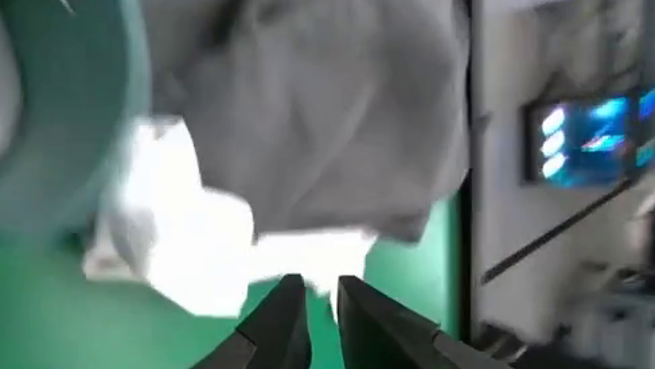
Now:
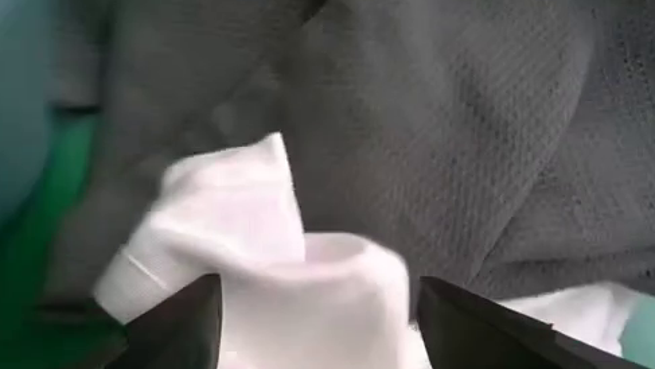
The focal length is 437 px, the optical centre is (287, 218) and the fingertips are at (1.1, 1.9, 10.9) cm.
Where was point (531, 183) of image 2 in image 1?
[322, 172]
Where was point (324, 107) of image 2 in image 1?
[211, 115]
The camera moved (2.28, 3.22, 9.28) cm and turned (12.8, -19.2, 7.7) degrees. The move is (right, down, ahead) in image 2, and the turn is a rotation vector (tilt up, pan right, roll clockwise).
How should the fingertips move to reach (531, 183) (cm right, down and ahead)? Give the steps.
Match in image 1: (322, 172)
Lens distortion: small
Corrected for the turn = (322, 172) rotated by (-12.8, 19.2, -7.7) degrees = (479, 256)
Disparity in y = 256 - 183 = 73 px
Pixels from centre = 256 - 218 = 38 px
Depth = (focal length * move down - pixels from centre * move ahead) / disparity = (437 * 3.22 - 38 * 9.28) / 73 = (1407.14 - 352.64) / 73 = 1054.5 / 73 = 14.4 cm
Right of the camera = (x - centre x) * depth / focal length = (531 - 287) * 14.4 / 437 = 8.0 cm
Down from the camera = (y - centre y) * depth / focal length = (183 - 218) * 14.4 / 437 = -1.2 cm
Offset = (right, down, depth) - fingertips = (8.0, -1.2, 14.4) - (1.1, 1.9, 10.9) = (6.9, -3.1, 3.5) cm
Between the fingers? no
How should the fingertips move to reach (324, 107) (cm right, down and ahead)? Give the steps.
Match in image 1: (211, 115)
Lens distortion: small
Corrected for the turn = (211, 115) rotated by (-12.8, 19.2, -7.7) degrees = (353, 216)
Disparity in y = 216 - 107 = 109 px
Pixels from centre = 216 - 218 = -2 px
Depth = (focal length * move down - pixels from centre * move ahead) / disparity = (437 * 3.22 - (-2) * 9.28) / 109 = (1407.14 - (-18.56)) / 109 = 1425.7 / 109 = 13.1 cm
Right of the camera = (x - centre x) * depth / focal length = (324 - 287) * 13.1 / 437 = 1.1 cm
Down from the camera = (y - centre y) * depth / focal length = (107 - 218) * 13.1 / 437 = -3.3 cm
Offset = (right, down, depth) - fingertips = (1.1, -3.3, 13.1) - (1.1, 1.9, 10.9) = (0.0, -5.2, 2.2) cm
Between the fingers? no
